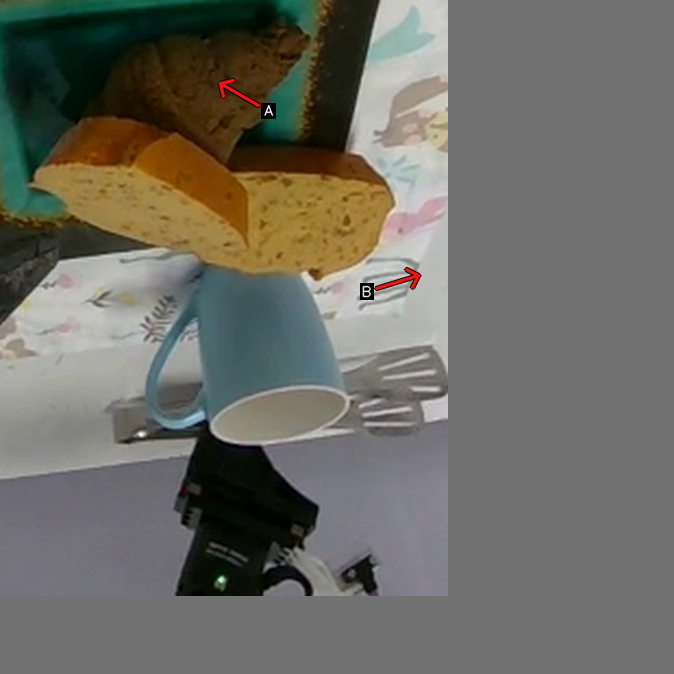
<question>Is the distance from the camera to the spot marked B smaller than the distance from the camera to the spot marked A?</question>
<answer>nope</answer>
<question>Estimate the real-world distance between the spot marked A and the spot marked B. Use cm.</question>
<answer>About 31.4 centimetres, straight-line.</answer>
